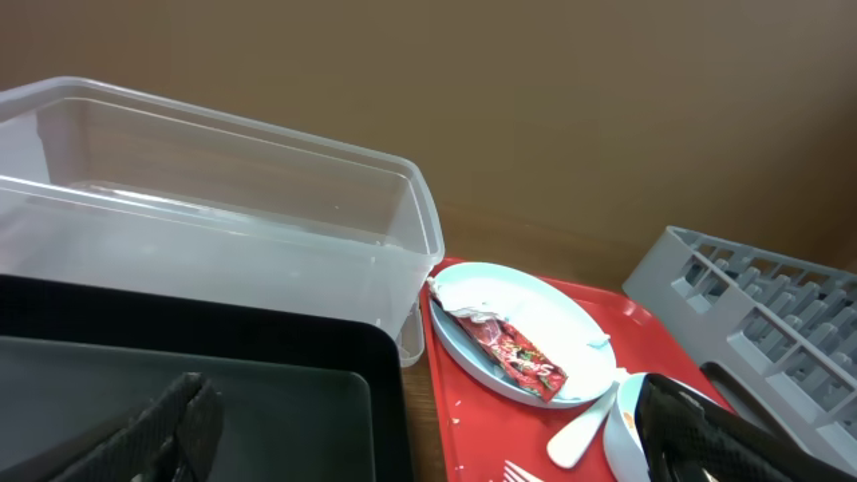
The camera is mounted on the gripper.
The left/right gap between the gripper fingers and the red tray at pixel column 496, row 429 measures 4.9 cm to the right.
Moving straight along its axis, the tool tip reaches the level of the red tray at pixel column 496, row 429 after 15.3 cm.
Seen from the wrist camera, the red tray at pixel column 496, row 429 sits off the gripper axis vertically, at 18.9 cm down.
